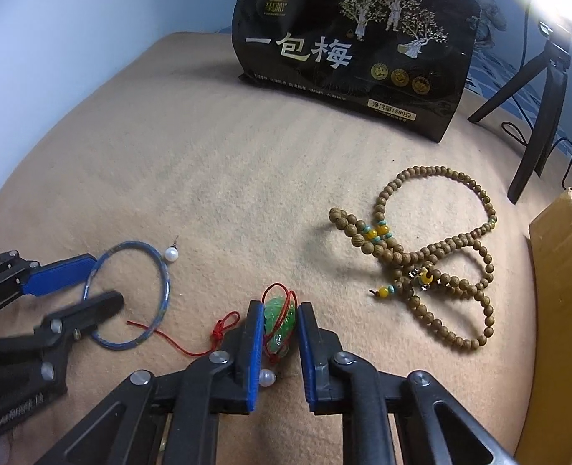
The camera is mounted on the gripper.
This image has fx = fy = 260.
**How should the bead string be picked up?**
Grip it gently and lift slowly so the strand doesn't snag or break.

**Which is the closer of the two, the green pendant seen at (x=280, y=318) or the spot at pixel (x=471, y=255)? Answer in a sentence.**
The green pendant seen at (x=280, y=318) is closer to the camera.

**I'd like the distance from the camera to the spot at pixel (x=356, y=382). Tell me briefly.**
Roughly 6.7cm from the viewpoint.

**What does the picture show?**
Black and blue grippers reach over a tan surface, one holding a green piece with red cord and another by a blue ring, with a brown bead string and a black bag nearby.

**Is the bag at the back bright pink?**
No, it's black.

